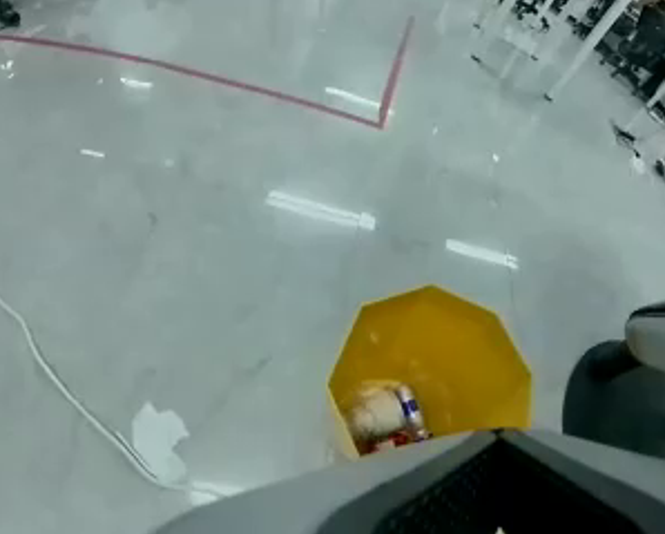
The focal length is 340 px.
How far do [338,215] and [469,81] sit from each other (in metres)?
1.143

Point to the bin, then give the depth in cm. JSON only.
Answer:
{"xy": [427, 367], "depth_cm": 54.8}

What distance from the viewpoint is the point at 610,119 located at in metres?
1.815

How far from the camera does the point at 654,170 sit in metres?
1.542

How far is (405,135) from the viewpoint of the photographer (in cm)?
103.6

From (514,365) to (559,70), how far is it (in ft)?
9.458

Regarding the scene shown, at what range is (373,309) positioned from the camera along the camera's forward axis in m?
0.381

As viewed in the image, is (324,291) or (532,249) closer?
(324,291)

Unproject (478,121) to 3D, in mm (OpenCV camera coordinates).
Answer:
(536, -596, 1202)

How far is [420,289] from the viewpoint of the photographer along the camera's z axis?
0.388 m

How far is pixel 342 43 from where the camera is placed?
132.1cm

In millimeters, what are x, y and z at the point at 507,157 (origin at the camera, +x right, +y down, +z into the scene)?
(617, -425, 1104)

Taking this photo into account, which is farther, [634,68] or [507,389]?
[634,68]

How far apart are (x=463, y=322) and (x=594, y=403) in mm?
513

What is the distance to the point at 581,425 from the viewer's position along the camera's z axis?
55.1 cm

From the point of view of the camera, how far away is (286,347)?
2.051ft

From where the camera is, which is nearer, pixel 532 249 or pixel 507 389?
pixel 507 389

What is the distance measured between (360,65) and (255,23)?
1.509ft
